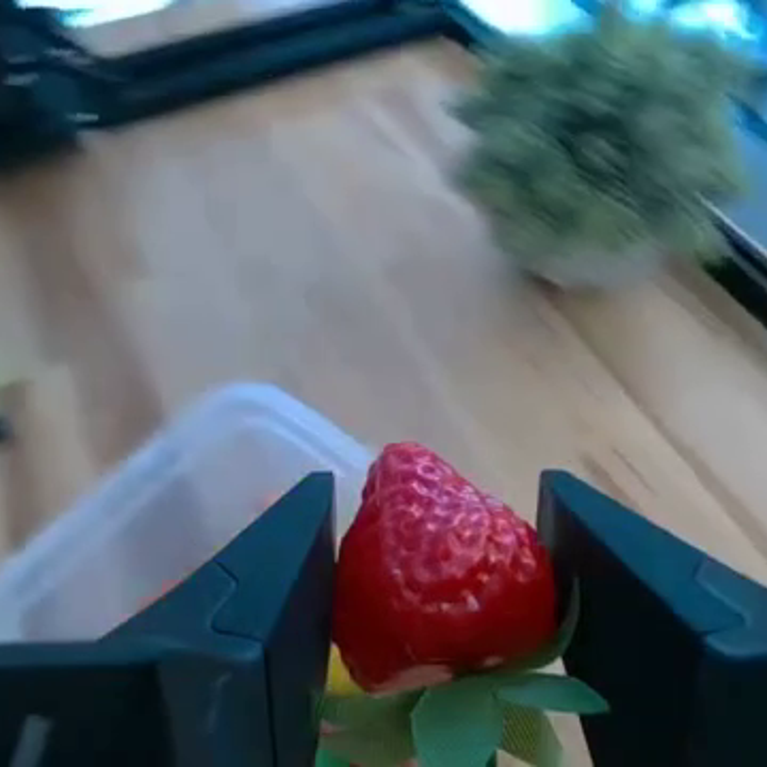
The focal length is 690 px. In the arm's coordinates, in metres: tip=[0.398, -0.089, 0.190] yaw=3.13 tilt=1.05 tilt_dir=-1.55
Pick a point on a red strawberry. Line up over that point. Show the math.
Red strawberry: pixel (444, 565)
Going straight down, the gripper lands at: (444, 504)
Gap right in the picture ≈ -0.002 m
Gap up in the picture ≈ -0.016 m
Picture right, in the arm's axes = (cos(yaw), sin(yaw)) = (cos(3.13), sin(3.13)) = (-1.000, 0.012)
Picture up, in the arm's axes = (-sin(yaw), cos(yaw)) = (-0.012, -1.000)
Move = gap right × picture right + gap up × picture up = -0.002 × (-1.000, 0.012) + (-0.016) × (-0.012, -1.000) = (0.002, 0.016) m
Target = tip + move = (0.398, -0.089) + (0.002, 0.016) = (0.400, -0.073) m
Distance to move = √(0.002² + 0.016²) = 0.016 m
Already lined up (within 0.02 m)? 0.016 < 0.02, so yes
